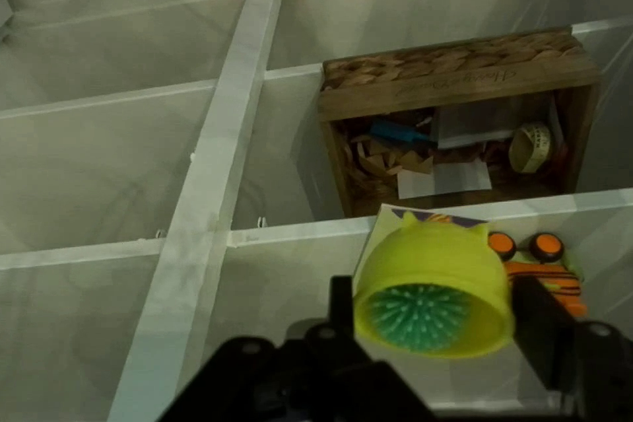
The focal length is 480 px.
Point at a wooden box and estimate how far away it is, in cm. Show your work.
Position in the image: (527, 63)
Endpoints: (324, 140), (595, 106)
Apparent size = √((595 − 324)² + (140 − 106)²) = 273 px
True size ≈ 29.6 cm
Depth = focal length × true size / apparent size = 480 × 29.6 / 273 = 52.0 cm
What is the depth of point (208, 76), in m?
0.96
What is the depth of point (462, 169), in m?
0.69
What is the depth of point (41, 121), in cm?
69.2
